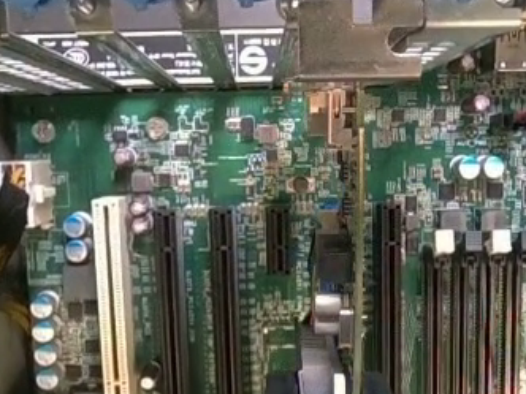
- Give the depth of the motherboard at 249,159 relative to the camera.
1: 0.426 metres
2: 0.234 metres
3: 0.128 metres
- 2
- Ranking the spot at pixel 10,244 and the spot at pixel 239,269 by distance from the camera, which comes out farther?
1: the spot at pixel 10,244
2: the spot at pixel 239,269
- 2
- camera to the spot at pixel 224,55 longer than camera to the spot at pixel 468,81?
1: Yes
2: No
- 2
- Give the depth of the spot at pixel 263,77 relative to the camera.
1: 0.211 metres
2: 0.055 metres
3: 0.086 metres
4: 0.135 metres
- 1
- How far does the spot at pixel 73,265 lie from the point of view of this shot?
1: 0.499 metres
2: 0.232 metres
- 2
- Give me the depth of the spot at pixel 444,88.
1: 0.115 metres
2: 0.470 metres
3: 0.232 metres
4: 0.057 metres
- 3
